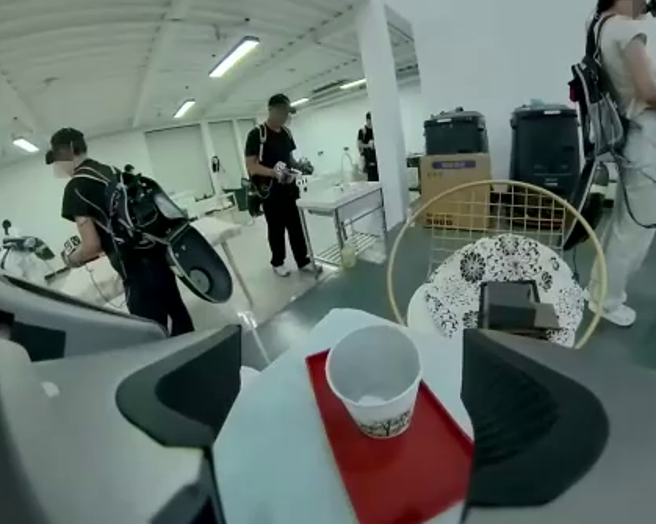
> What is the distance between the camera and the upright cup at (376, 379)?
0.7 feet
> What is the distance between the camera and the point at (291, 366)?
1.0 feet
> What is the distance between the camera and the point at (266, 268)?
8.5 feet
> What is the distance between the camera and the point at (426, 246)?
5.8 feet
